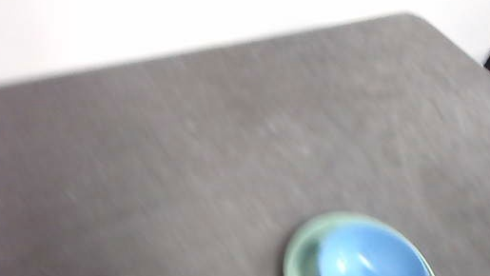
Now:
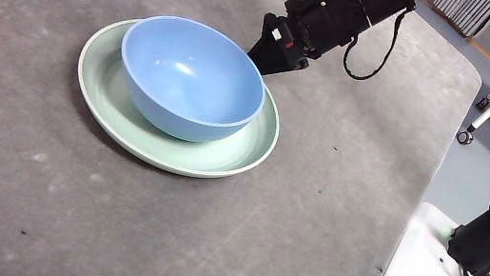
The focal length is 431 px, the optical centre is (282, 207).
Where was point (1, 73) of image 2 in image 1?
[237, 259]
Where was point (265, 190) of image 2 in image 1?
out of view
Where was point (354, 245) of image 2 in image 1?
out of view
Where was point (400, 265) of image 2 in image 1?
out of view
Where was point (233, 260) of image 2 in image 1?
out of view
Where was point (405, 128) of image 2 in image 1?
out of view
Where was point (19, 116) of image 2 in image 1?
out of view
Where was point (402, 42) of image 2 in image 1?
out of view
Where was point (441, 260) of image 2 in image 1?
out of view
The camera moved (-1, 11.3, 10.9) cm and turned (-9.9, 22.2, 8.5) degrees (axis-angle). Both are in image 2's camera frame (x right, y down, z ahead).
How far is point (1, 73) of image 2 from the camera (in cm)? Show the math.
In image 1: (237, 259)
Lens distortion: small
With the camera's turn undone = (237, 259) rotated by (9.9, -22.2, -8.5) degrees = (57, 206)
Parallax in y = 206 − 73 = 133 px
Pixels from centre = 206 − 207 = -1 px
Depth = (focal length × move down − pixels from centre × move ahead) / parallax = (431 × 11.3 − (-1) × 10.9) / 133 = (4870.3 − (-10.9)) / 133 = 4881.2 / 133 = 36.7 cm
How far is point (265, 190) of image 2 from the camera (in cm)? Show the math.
In image 1: out of view, so can't triangulate
Estimated depth ≈ 44.9 cm
